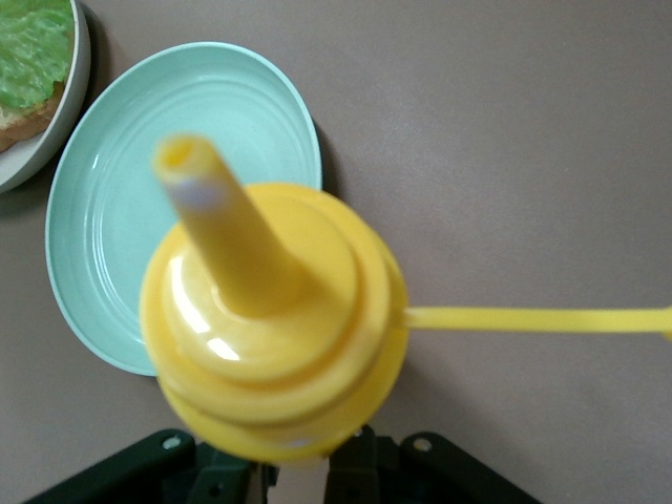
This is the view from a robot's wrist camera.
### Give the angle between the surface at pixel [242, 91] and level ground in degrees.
22 degrees.

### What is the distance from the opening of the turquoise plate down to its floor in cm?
2.3 cm.

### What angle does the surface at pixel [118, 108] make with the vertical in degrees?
46 degrees.

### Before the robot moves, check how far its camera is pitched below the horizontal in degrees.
68 degrees.

